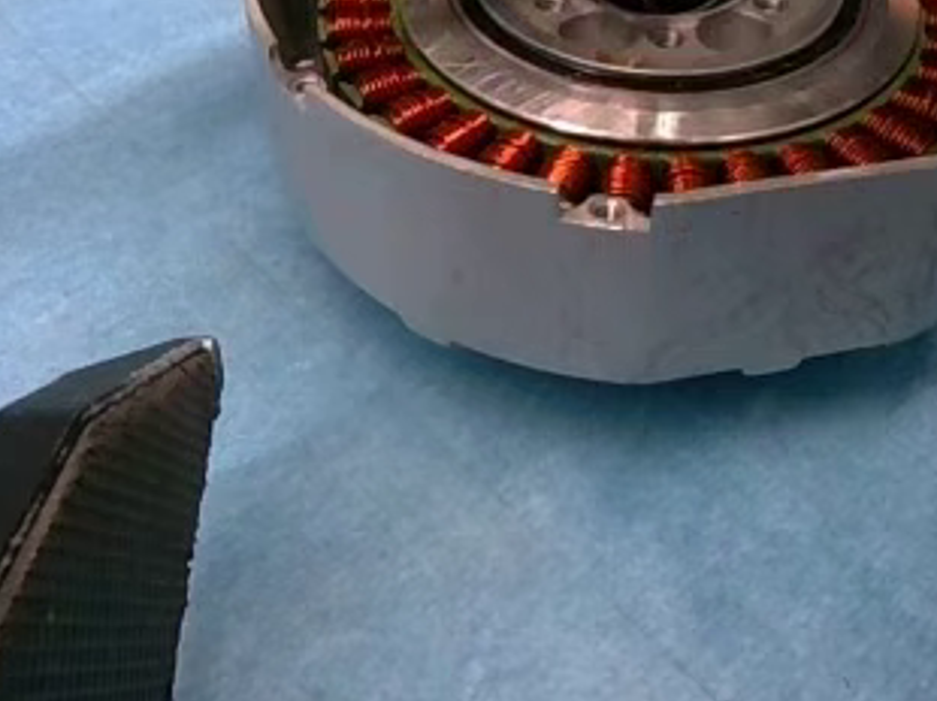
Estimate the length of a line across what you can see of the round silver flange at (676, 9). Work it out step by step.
Real size ≈ 5.8 cm
Edge pixels: (400, 9), (917, 9)
Apparent size = 917 - 400 = 517 px
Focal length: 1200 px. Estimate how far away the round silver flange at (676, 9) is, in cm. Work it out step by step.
Distance = focal length × real size / apparent size = 1200 × 5.8 / 517 = 13.5 cm
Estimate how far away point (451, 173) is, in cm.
10.6
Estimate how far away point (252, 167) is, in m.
0.154
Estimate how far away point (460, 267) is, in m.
0.112
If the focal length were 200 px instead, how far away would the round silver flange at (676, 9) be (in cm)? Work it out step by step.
Distance = focal length × real size / apparent size = 200 × 5.8 / 517 = 2.2 cm
